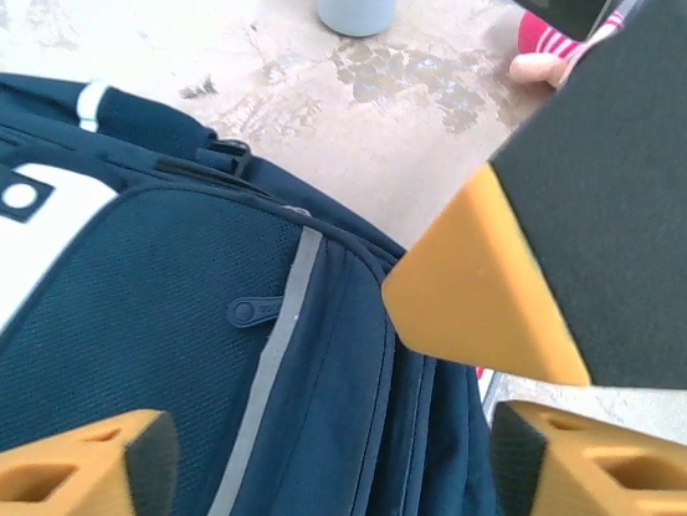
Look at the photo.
**Question:** checking depth order, the surface at (116, 315) or the surface at (323, 70) nearer the camera?
**Answer:** the surface at (116, 315)

**Question:** Which sits further from the lens, the surface at (532, 475) or the surface at (432, 144)?
**Answer:** the surface at (432, 144)

**Question:** For this image, determine the depth of the surface at (673, 423). Answer in millimeters. Roughly is fine.
**Answer:** 309 millimeters

**Question:** Work out how far the surface at (615, 101) is from the camera's viewpoint. Answer in millimeters. Roughly is fine.
**Answer:** 65 millimeters

